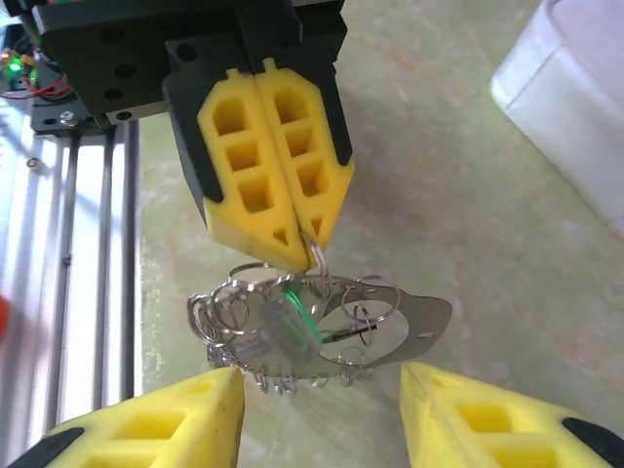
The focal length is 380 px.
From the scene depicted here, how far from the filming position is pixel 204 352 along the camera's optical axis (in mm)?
287

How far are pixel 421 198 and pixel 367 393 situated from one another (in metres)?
0.182

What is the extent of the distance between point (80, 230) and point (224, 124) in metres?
0.263

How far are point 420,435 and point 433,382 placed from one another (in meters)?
0.011

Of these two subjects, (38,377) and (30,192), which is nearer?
(38,377)

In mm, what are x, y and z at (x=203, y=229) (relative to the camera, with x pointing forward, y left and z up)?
(325, 95, 4)

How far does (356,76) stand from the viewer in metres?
0.412

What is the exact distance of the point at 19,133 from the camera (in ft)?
1.120

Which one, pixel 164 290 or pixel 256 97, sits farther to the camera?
pixel 164 290

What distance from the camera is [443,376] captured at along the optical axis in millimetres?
81

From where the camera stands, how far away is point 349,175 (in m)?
0.126

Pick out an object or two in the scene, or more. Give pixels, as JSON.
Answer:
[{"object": "keyring", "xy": [230, 312]}]

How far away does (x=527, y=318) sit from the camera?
32.6cm

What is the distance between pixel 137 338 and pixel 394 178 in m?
0.262

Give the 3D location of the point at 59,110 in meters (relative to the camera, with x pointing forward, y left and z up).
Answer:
(0.346, 0.234, 0.114)

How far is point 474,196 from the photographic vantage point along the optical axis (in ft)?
1.208

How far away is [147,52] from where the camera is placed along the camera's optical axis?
0.376ft

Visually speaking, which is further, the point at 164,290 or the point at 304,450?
the point at 164,290
